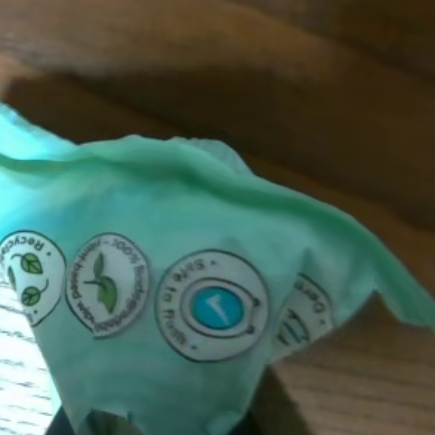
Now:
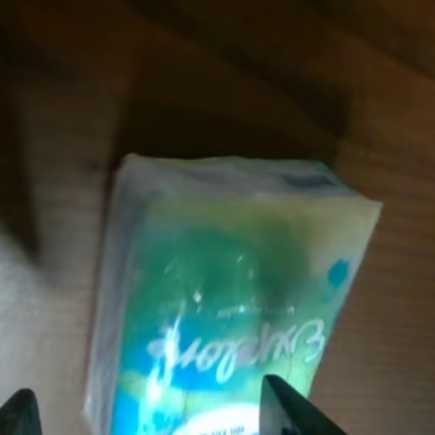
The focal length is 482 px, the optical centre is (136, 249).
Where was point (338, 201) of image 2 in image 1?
moved
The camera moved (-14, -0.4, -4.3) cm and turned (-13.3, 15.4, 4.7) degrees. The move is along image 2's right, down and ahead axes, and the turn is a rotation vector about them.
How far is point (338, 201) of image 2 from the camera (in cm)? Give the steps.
Match in image 1: it moved, so can't triangulate
Estimated depth: about 9.0 cm
